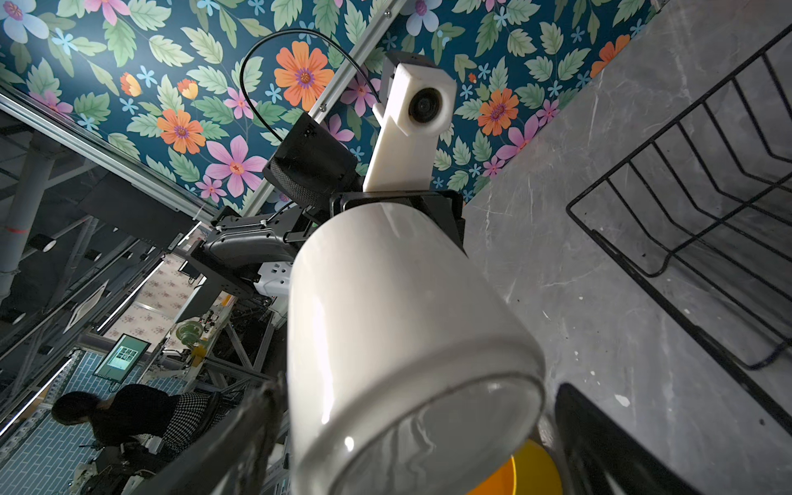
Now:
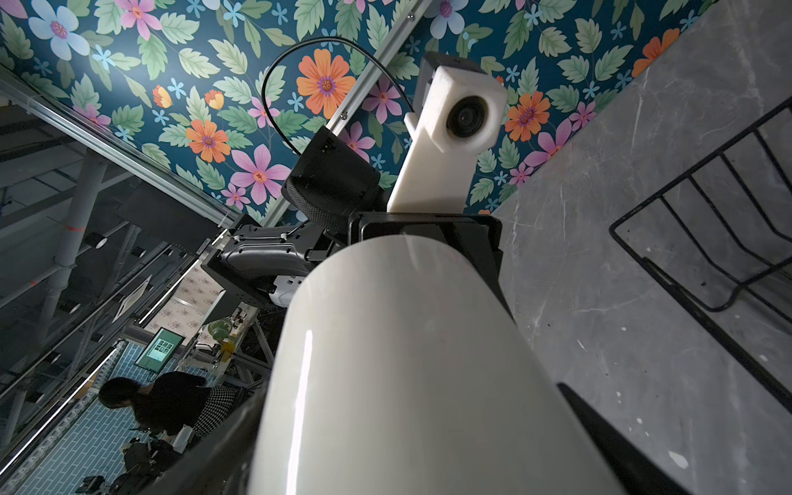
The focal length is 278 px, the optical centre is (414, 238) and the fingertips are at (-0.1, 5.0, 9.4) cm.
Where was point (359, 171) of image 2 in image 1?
[338, 155]
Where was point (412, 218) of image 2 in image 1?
[385, 195]
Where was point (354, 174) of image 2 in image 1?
[333, 158]
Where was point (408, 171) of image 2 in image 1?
[380, 154]
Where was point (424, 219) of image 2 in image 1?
[396, 195]
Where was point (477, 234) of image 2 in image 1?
[442, 205]
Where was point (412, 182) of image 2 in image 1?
[383, 164]
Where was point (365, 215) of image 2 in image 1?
[345, 195]
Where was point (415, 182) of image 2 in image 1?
[386, 164]
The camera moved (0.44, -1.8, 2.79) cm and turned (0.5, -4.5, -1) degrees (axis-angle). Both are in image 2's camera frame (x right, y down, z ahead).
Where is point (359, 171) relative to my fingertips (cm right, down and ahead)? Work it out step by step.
Match in image 1: (338, 155)
Lens distortion: small, but non-square pixels can throw off triangulation
Depth by eye ≈ 22.1 cm
Right of the camera ≈ -4.4 cm
Down from the camera ≈ -5.0 cm
From the fingertips = (right, down, depth) − fingertips = (-4.4, -5.0, 22.1) − (-0.1, 5.0, 9.4) = (-4.3, -10.0, 12.7) cm
Between the fingers? no
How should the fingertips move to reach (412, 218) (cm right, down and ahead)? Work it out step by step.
Match in image 1: (385, 195)
Lens distortion: small, but non-square pixels can throw off triangulation
Depth by eye ≈ 15.8 cm
Right of the camera = (x − centre x) × depth / focal length = (412 − 414) × 15.8 / 278 = -0.1 cm
Down from the camera = (y − centre y) × depth / focal length = (218 − 238) × 15.8 / 278 = -1.1 cm
From the fingertips = (right, down, depth) − fingertips = (-0.1, -1.1, 15.8) − (-0.1, 5.0, 9.4) = (0.0, -6.1, 6.4) cm
Between the fingers? no
